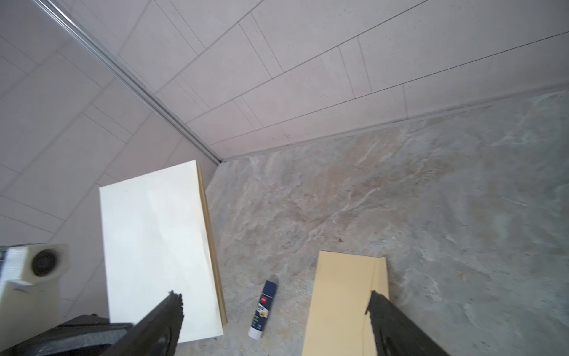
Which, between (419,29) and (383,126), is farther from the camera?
(383,126)

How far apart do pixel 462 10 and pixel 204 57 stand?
0.53m

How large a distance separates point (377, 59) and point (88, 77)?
2.658ft

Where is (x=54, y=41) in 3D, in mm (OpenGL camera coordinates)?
(-616, 398, -563)

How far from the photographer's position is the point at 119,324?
0.522 ft

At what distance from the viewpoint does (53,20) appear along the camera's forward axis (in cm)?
55.7

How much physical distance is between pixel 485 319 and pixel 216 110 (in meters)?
0.76

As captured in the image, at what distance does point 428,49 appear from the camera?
363mm

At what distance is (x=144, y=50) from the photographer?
1.901ft

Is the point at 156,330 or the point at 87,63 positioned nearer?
the point at 156,330

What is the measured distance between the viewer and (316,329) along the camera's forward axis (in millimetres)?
341

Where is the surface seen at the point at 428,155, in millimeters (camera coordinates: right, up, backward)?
(298, 66, -384)

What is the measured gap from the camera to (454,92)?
402 mm

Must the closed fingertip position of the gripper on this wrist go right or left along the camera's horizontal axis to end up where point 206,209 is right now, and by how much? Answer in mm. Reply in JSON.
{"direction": "left", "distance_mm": 54}

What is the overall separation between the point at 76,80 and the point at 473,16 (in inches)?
37.05

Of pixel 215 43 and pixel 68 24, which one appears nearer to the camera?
pixel 215 43

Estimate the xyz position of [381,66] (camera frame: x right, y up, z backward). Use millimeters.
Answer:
(222, 242, -412)

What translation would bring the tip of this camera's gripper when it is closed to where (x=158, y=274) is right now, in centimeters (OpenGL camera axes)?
(-9.0, -1.0, -6.4)

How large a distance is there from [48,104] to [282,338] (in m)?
0.82

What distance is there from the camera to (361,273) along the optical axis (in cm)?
34.4

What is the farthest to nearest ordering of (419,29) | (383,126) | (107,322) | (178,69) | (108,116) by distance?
(108,116) → (178,69) → (383,126) → (419,29) → (107,322)

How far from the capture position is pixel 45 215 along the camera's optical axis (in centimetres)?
54.4

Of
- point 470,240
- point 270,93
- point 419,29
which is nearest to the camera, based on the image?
point 470,240

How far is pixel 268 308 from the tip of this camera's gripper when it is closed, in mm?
342

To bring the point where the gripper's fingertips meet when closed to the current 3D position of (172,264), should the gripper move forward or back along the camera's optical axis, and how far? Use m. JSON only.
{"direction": "forward", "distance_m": 0.063}

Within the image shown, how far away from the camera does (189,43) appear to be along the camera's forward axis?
0.51 meters

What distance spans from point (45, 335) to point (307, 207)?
0.43m
